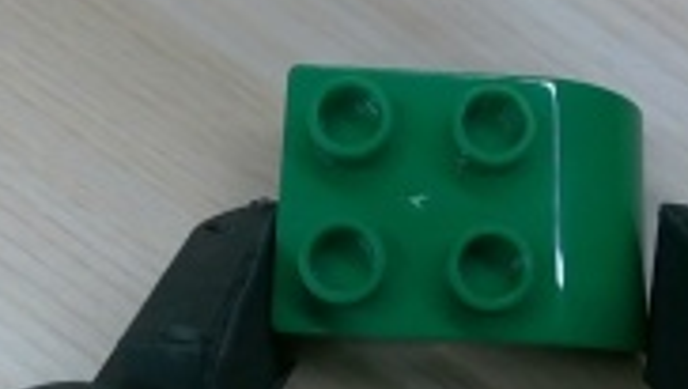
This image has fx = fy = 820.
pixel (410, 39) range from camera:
12.1 cm
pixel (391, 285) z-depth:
8.4 cm
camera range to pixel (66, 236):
11.6 cm
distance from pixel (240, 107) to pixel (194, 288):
4.8 cm
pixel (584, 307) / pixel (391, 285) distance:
2.0 cm
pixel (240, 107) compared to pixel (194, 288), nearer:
pixel (194, 288)
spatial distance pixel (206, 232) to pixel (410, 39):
4.8 cm
